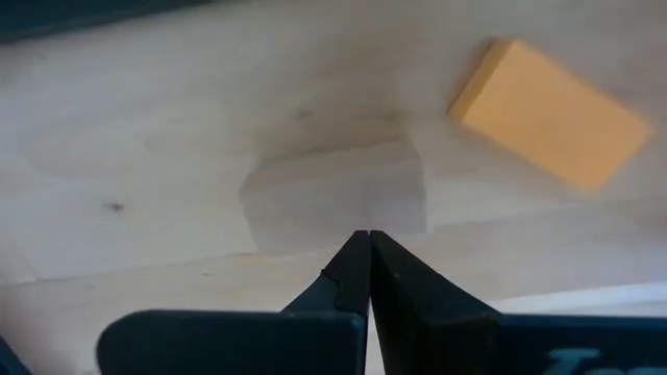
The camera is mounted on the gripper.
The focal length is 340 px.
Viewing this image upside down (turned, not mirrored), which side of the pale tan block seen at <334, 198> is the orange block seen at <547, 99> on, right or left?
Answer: Left
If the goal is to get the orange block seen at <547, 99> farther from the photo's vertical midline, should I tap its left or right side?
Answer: Left
